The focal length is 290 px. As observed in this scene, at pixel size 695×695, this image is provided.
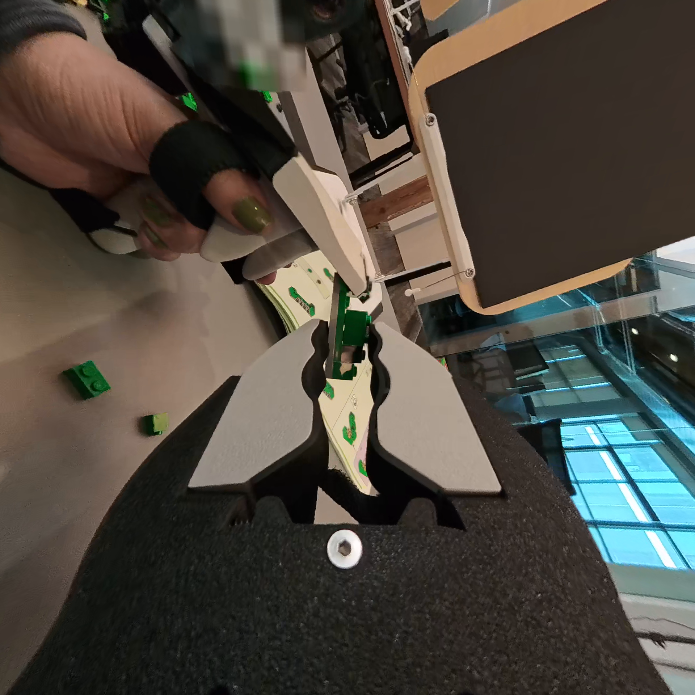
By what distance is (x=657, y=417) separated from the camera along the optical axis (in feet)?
13.356

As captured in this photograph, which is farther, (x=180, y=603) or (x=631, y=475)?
(x=631, y=475)

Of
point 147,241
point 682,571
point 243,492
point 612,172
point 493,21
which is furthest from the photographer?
point 682,571

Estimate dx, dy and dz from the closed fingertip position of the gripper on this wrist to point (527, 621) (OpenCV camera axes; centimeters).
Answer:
(2.6, 4.9, -10.1)

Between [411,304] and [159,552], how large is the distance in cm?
383.1

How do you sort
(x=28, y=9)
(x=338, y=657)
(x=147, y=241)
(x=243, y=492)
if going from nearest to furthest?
(x=338, y=657), (x=243, y=492), (x=28, y=9), (x=147, y=241)

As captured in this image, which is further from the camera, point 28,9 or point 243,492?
point 28,9

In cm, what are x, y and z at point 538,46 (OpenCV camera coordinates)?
(21.8, -34.4, 33.3)

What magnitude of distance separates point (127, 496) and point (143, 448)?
119mm

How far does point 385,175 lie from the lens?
17.19 inches

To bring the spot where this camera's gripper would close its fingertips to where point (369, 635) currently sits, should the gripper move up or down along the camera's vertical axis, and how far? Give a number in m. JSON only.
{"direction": "down", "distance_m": 0.050}

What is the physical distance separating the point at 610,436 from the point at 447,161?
6.087 m

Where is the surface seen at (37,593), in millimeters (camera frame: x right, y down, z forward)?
(-121, 96, 114)

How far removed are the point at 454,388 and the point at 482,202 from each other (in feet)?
1.259

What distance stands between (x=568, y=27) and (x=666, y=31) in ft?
0.342

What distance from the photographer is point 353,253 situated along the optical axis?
0.401ft

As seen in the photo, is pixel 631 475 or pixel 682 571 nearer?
pixel 682 571

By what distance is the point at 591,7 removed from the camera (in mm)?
320

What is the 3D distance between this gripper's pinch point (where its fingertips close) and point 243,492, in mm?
94

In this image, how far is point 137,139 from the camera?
4.42 inches

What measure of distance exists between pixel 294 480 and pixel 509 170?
0.451 metres

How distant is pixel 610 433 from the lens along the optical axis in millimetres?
4631

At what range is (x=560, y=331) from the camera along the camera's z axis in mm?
3479

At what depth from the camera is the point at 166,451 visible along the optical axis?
7.0cm

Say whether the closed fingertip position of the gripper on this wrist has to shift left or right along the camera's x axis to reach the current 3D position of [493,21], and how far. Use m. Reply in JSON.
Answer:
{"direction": "right", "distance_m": 0.165}

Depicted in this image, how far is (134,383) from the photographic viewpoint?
0.160 metres

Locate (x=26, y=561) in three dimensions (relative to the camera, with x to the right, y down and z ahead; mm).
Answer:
(-125, 83, 113)
